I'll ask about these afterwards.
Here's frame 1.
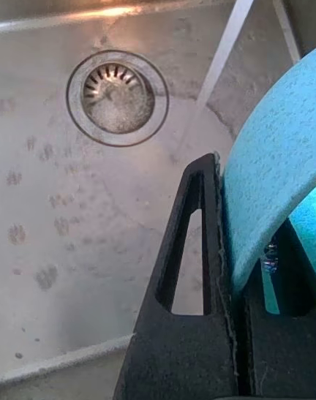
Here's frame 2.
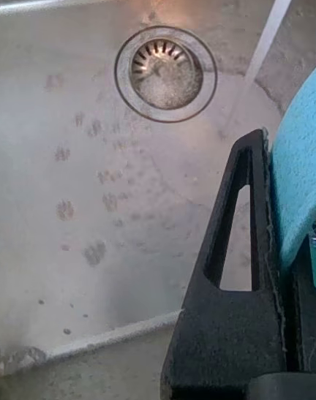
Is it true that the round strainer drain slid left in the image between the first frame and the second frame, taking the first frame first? no
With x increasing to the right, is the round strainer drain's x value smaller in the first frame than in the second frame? yes
